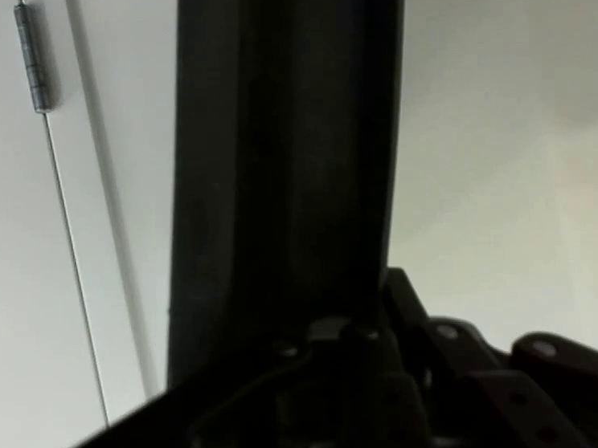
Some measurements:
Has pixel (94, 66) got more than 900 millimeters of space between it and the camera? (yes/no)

No.

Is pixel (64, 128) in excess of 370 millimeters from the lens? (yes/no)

Yes.

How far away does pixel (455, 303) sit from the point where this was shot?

728 millimeters.

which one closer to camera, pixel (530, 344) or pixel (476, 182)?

Pixel (530, 344).

